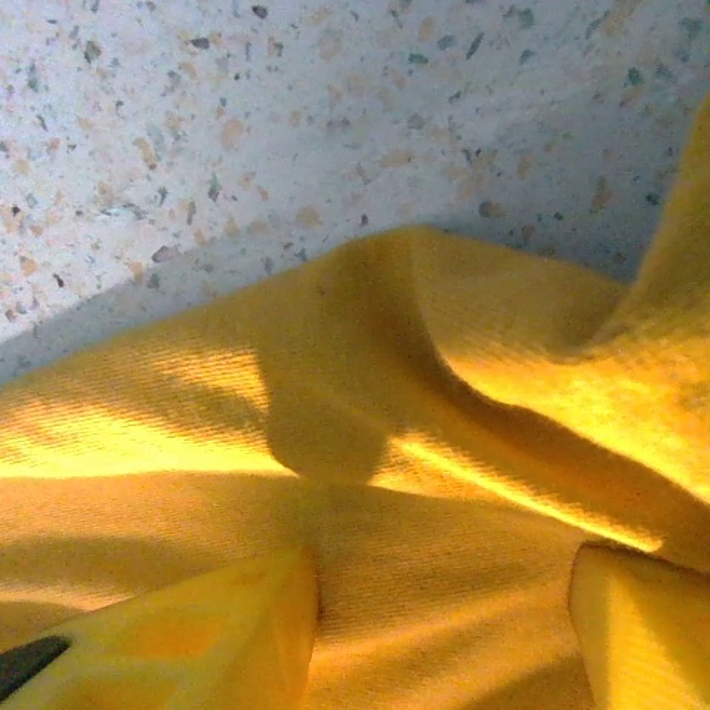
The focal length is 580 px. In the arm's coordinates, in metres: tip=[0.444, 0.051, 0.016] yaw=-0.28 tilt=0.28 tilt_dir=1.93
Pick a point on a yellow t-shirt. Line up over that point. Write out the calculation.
Yellow t-shirt: at (408, 400)
Going straight down, the gripper lands at: (448, 575)
Gap right in the picture ~ -0.005 m
Gap up in the picture ~ 0.031 m
Picture right, in the arm's axes = (cos(yaw), sin(yaw)) = (cos(-0.28), sin(-0.28)) = (0.961, -0.276)
Picture up, in the arm's axes = (-sin(yaw), cos(yaw)) = (0.276, 0.961)
Move = gap right * picture right + gap up * picture up = -0.005 * (0.961, -0.276) + 0.031 * (0.276, 0.961) = (0.004, 0.031) m
Target = tip + move = (0.444, 0.051) + (0.004, 0.031) = (0.448, 0.082) m
Length of the move = sqrt(0.004**2 + 0.031**2) = 0.031 m
Already lined up (within 0.02 m)? 0.031 >= 0.02, so no
